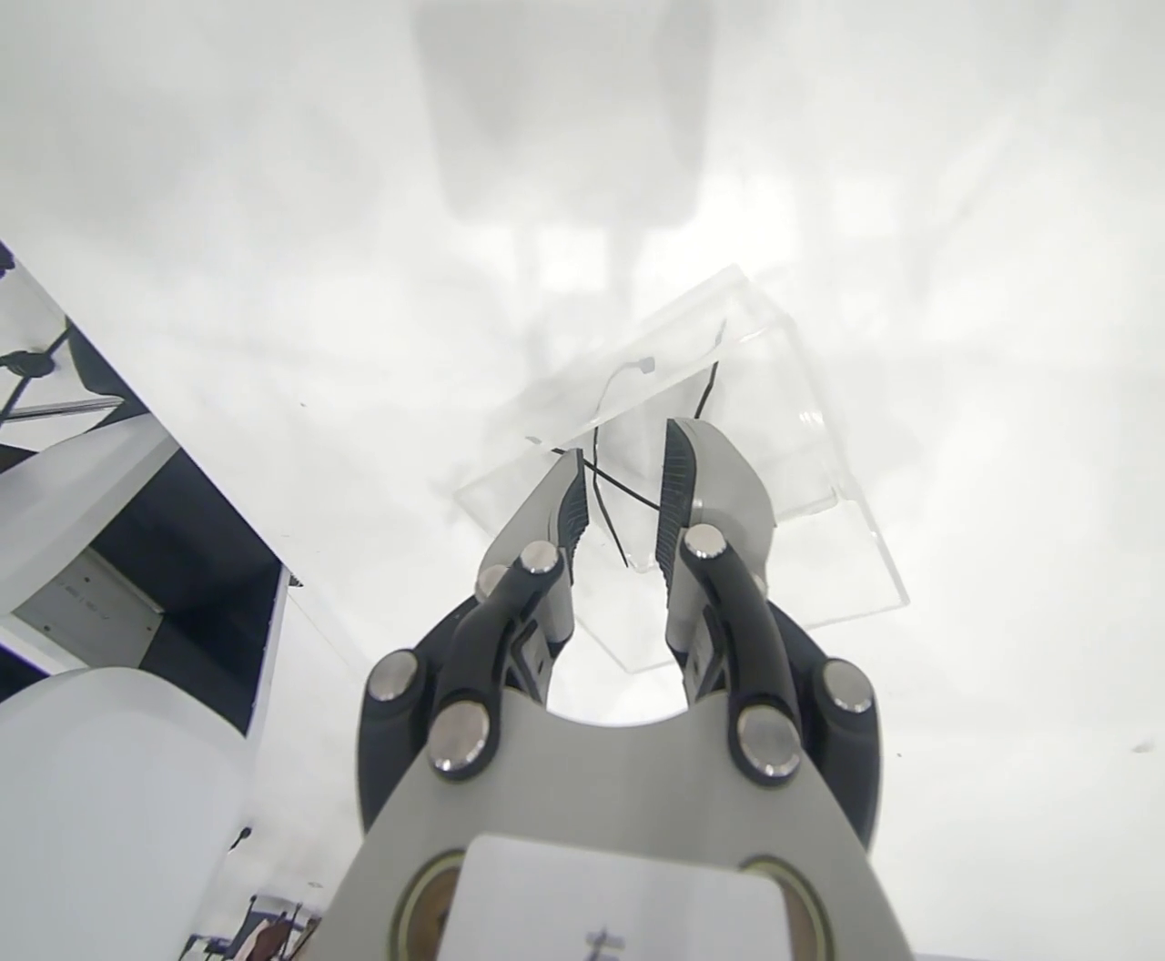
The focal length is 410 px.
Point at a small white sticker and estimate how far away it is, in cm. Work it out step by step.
Location: (528, 899)
Edge pixels: (455, 897), (782, 897)
Size in pixels = 782 - 455 = 327 px
True size ≈ 3.5 cm
Depth = focal length × true size / size in pixels = 410 × 3.5 / 327 = 4.4 cm
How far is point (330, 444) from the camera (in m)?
0.158
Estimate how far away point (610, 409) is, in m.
0.140
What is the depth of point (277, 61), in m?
0.099
